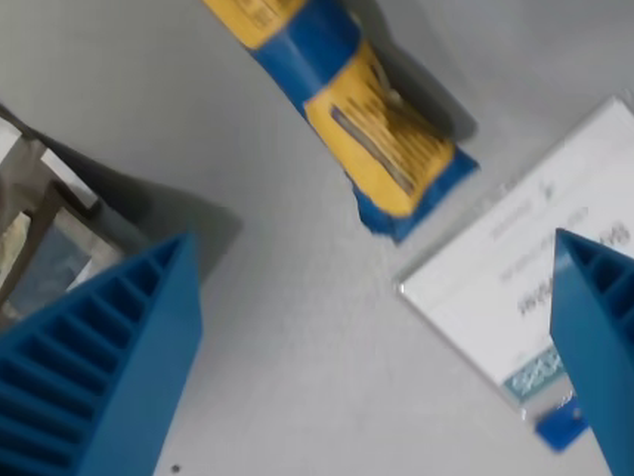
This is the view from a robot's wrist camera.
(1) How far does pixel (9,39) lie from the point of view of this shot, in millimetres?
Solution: 303 millimetres
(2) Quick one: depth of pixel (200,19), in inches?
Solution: 11.6 inches
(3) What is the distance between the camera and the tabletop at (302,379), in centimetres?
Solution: 34.8 centimetres
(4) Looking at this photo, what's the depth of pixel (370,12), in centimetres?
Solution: 29.1 centimetres
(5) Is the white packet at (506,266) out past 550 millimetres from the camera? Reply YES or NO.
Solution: NO
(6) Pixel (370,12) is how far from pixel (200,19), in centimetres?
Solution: 5.5 centimetres
